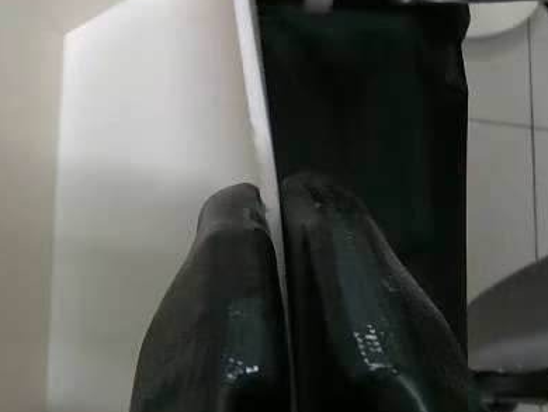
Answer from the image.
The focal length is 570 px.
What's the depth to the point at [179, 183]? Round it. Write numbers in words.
thirteen centimetres
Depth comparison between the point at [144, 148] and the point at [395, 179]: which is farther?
the point at [395, 179]
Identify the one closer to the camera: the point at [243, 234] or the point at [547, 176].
the point at [243, 234]
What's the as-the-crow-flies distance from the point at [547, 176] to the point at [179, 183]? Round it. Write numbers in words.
ninety-four centimetres
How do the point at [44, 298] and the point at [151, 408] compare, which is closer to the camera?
the point at [151, 408]
